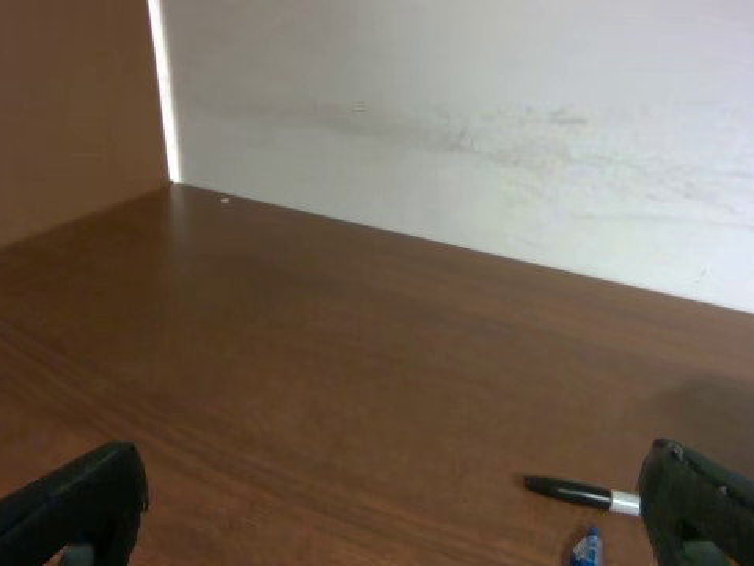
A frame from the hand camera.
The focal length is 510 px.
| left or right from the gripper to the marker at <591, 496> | right |
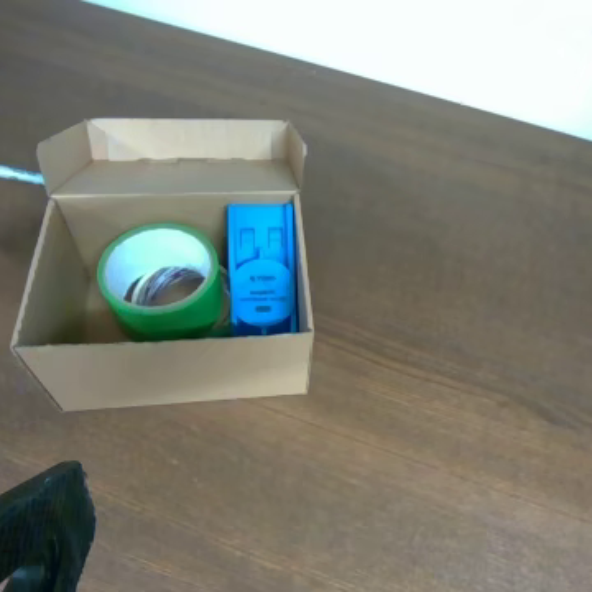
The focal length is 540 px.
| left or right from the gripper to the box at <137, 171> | left |
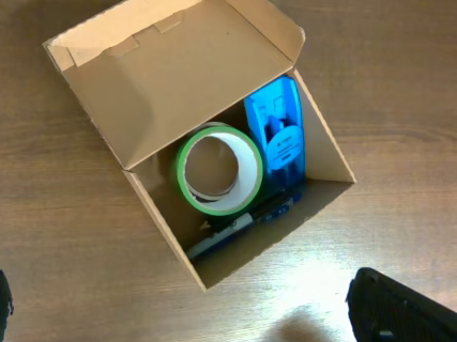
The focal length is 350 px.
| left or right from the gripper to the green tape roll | right |
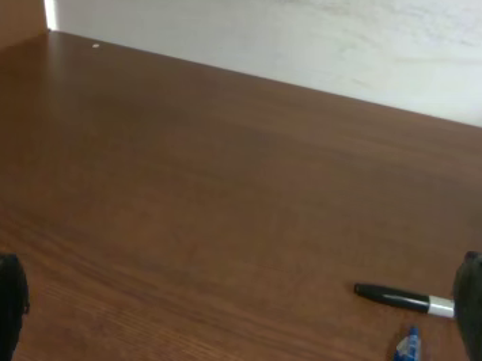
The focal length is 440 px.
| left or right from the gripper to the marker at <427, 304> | right |
